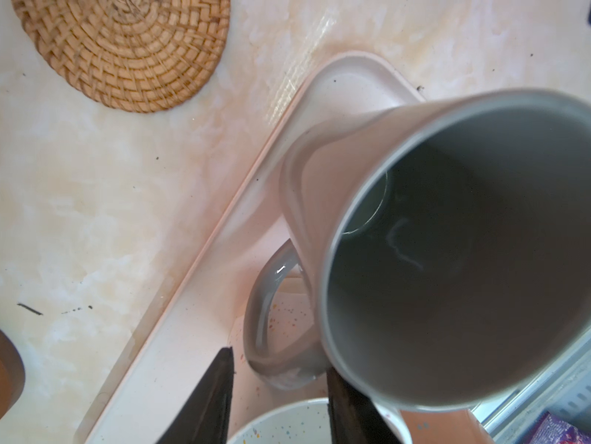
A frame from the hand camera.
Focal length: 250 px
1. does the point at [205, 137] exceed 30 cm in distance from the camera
no
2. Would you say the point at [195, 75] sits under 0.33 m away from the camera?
yes
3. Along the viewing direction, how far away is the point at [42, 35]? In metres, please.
In this image, the depth of the point at [42, 35] is roughly 0.118 m.
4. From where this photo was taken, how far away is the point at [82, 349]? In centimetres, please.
The distance from the camera to the point at [82, 349] is 18.1 cm.
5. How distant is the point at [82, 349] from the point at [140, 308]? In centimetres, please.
Straight-line distance, the point at [140, 308] to the point at [82, 349]: 5.8 cm.
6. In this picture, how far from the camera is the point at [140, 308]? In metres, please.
The point at [140, 308] appears at a camera distance of 0.178 m.
